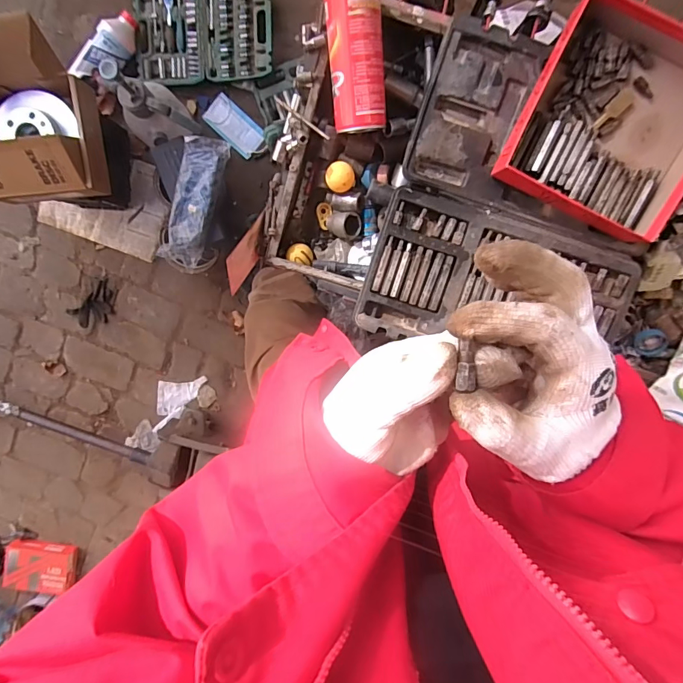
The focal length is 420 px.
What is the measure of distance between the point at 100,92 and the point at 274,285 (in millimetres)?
754

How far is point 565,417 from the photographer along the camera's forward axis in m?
0.234

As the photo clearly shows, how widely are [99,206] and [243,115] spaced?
474 millimetres

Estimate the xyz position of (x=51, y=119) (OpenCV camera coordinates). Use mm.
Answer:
(-691, -527, 1009)

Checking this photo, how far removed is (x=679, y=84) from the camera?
1.672ft

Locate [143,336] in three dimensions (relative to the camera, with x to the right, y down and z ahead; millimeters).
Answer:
(-617, -12, 1311)

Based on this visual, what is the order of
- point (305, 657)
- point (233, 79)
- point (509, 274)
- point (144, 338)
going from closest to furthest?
point (305, 657) < point (509, 274) < point (233, 79) < point (144, 338)

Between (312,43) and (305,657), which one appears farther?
(312,43)

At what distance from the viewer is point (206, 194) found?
105.5cm

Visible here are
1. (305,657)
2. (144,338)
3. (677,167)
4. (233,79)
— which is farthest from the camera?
(144,338)

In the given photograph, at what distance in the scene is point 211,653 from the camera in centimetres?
14.6

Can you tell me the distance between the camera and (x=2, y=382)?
1326mm

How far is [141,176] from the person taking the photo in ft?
4.105

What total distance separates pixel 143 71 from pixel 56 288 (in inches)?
26.99

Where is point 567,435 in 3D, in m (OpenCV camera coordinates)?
(0.123, 0.052, 0.234)

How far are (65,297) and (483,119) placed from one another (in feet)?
4.244

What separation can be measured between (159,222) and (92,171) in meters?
0.269

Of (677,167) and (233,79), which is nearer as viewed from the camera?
(677,167)

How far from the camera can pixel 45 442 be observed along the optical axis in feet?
4.394

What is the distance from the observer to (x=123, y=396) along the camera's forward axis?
4.375ft

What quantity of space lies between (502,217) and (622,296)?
18.4cm

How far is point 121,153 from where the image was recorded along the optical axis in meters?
1.214

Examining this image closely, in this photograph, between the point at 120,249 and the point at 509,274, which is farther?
the point at 120,249
